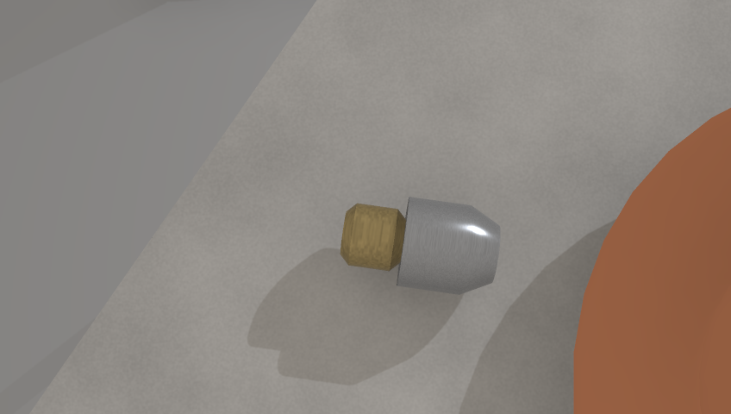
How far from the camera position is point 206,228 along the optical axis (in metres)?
0.225

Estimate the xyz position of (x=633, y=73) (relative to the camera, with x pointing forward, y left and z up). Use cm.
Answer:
(23.4, -6.8, 3.4)

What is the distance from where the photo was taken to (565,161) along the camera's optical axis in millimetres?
229

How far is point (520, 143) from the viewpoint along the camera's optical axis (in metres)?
0.230

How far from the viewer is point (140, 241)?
0.514m

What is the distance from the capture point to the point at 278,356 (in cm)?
21.9

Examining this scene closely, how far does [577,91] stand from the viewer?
233 millimetres

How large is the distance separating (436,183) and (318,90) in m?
0.038

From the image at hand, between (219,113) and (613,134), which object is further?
(219,113)

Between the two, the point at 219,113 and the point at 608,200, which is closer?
the point at 608,200

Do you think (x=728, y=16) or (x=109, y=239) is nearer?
(x=728, y=16)

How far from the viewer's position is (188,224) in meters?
0.226

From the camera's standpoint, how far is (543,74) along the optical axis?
0.766ft

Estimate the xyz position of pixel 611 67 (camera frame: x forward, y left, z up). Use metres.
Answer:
(0.234, -0.063, 0.035)

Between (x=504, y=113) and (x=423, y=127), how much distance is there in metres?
0.021

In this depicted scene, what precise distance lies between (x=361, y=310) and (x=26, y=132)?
0.366m

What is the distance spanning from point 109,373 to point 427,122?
98 millimetres

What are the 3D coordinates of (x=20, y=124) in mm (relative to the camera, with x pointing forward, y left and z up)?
(527, 198, 47)

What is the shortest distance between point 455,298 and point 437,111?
47 millimetres

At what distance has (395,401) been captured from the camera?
8.57 inches

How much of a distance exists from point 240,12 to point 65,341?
21.2 cm
